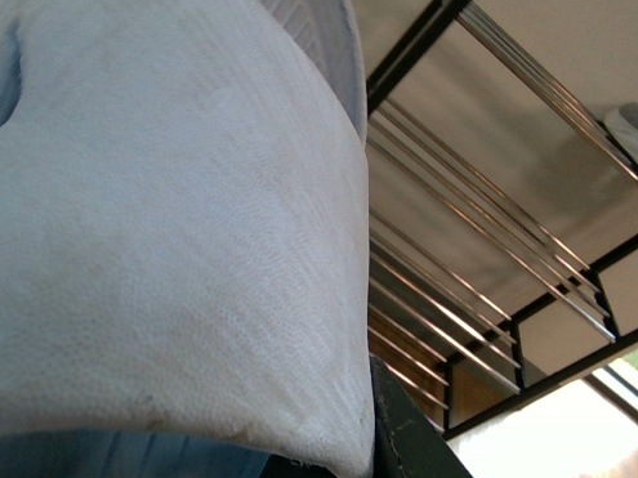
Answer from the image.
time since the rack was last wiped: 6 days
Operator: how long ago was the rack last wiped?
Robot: 6 days ago
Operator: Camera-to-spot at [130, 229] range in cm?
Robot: 6.1 centimeters
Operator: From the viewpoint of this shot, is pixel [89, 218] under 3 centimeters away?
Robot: no
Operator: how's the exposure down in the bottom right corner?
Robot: very bright, mostly blown out
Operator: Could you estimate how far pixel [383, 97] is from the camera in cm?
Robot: 53.1 centimeters
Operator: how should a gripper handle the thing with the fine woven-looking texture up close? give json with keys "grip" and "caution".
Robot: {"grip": "gentle pinch", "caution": "avoid snagging or pulling the fabric"}
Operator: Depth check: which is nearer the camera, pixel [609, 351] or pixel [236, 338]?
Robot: pixel [236, 338]
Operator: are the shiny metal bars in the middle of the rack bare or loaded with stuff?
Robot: they look bare, with nothing resting on them.
